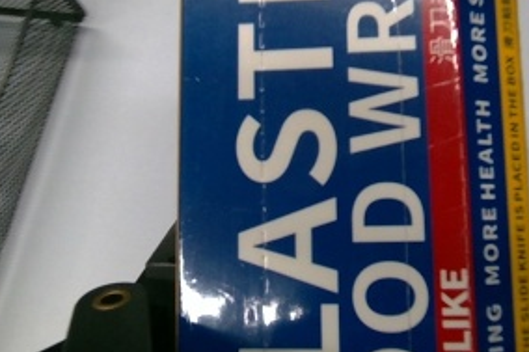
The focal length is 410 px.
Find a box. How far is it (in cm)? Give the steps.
Pixel: (358, 272)
Edges: (179, 190), (528, 190)
Span in pixels = 528 - 179 = 349 px
Physical span ≈ 6.0 cm
Depth = focal length · physical span / span in pixels = 410 · 6.0 / 349 = 7.0 cm
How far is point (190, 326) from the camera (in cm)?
6.9
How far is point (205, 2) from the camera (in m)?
0.074
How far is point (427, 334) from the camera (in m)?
0.067
